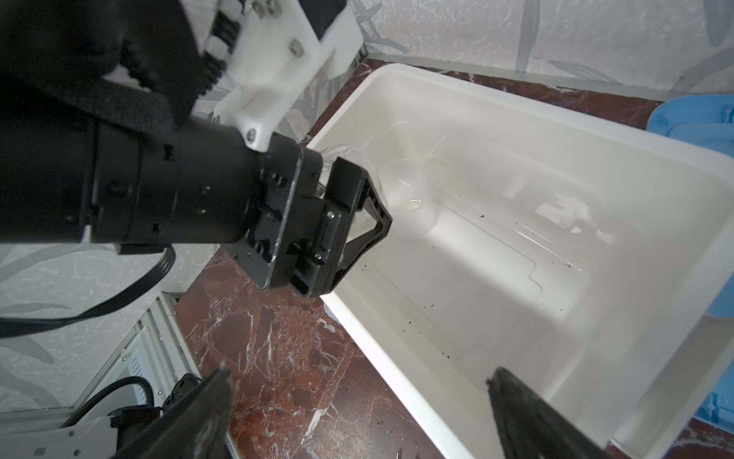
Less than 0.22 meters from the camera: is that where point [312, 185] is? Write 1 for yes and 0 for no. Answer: 1
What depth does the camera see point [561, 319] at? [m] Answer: About 0.289 meters
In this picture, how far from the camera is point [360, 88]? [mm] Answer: About 319 millimeters
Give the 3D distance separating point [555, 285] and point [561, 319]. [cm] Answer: About 3.6 centimeters
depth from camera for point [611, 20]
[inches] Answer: About 13.5 inches
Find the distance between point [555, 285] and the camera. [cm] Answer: About 30.3 centimeters
